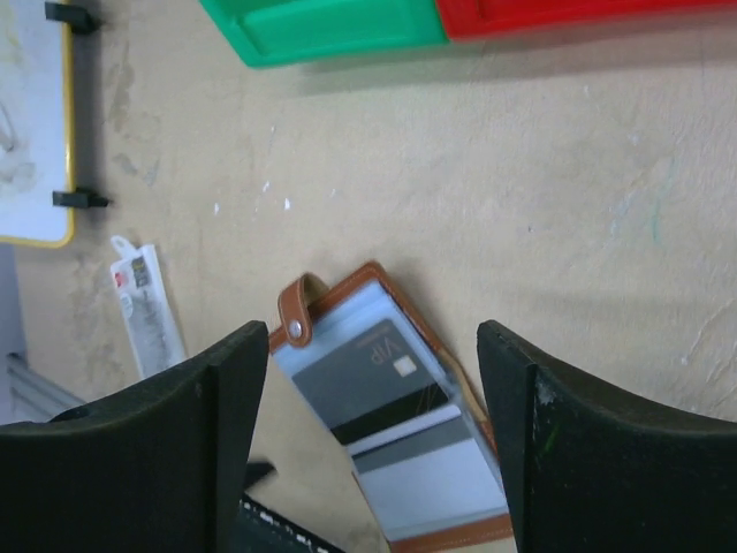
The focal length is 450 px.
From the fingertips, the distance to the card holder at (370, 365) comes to 99 mm.
